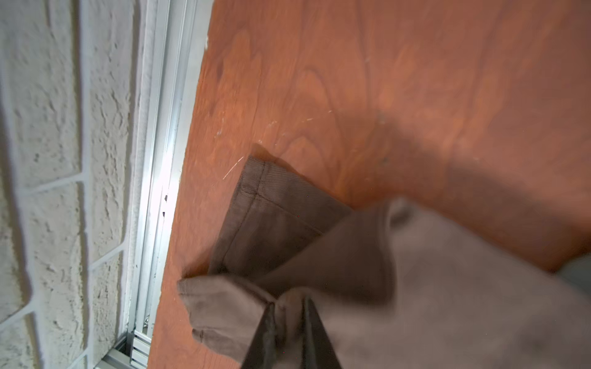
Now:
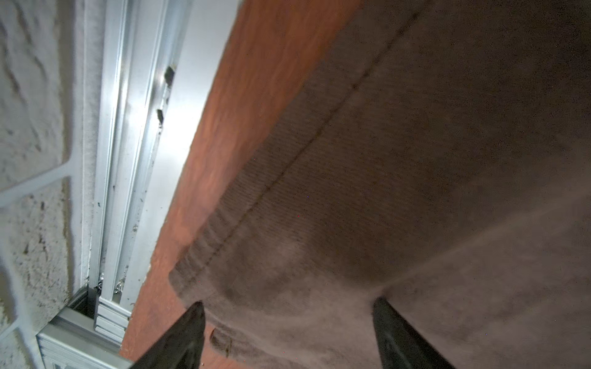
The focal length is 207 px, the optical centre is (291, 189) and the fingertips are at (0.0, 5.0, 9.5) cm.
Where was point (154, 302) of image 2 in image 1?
[164, 319]
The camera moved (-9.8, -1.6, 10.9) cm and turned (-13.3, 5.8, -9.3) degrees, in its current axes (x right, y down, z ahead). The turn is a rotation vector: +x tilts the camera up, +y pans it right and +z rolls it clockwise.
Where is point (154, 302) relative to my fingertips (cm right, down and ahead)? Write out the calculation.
Match in image 1: (164, 319)
Lens distortion: small, but non-square pixels can throw off triangulation
Depth ≈ 14.9 cm
Right of the camera ≈ -9.9 cm
Down from the camera ≈ 7.6 cm
Offset = (right, down, depth) - fingertips = (-9.9, 7.6, 14.9) - (0.0, 5.0, 9.5) = (-9.9, 2.6, 5.4) cm
Between the fingers? no
